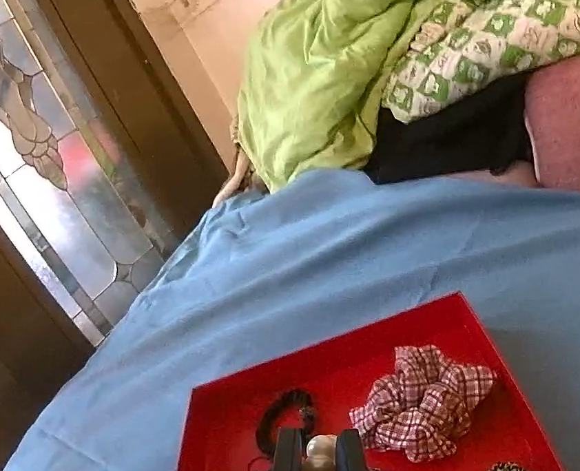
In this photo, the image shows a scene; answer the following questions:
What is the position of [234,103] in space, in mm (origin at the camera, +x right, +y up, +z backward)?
(-159, 386, -1179)

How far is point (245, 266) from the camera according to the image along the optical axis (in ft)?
1.77

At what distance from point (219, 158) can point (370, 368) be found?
0.99 meters

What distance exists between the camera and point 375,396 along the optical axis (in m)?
0.25

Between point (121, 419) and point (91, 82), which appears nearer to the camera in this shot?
point (121, 419)

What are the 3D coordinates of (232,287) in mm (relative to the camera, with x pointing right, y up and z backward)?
(-72, -64, -521)

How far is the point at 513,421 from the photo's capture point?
21.7cm

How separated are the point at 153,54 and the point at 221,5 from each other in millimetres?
230

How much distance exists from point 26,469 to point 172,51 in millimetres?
1071

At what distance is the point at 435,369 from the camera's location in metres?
0.26

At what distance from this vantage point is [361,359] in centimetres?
32.3

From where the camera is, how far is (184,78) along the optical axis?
1.12m

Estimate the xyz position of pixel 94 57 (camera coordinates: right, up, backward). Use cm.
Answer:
(-50.3, 49.2, -96.1)

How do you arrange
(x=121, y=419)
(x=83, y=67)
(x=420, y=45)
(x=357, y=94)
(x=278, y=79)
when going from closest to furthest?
1. (x=121, y=419)
2. (x=420, y=45)
3. (x=357, y=94)
4. (x=278, y=79)
5. (x=83, y=67)

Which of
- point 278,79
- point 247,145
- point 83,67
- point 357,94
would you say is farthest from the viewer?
point 83,67

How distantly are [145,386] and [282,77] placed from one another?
49.5 centimetres

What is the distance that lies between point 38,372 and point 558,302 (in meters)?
0.99

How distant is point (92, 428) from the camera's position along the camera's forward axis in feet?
1.31

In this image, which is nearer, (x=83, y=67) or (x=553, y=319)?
(x=553, y=319)

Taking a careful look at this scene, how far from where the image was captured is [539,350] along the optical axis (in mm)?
261

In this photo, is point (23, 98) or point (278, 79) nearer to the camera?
point (278, 79)

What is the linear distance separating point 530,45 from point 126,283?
0.98m

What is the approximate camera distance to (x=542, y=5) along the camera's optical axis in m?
0.38
